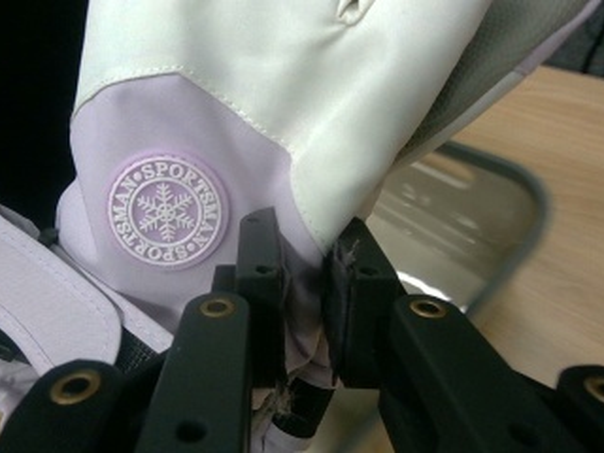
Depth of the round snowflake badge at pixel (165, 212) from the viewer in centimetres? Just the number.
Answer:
9.5
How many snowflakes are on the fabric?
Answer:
Just one
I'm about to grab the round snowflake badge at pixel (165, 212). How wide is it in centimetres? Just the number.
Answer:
2.7
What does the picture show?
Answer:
A black gripper is pinching a white and lilac padded item, which looks like a glove, above a clear container on a wooden surface.
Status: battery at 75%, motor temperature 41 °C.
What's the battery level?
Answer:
The battery is at 75%.
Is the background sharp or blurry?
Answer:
Blurry
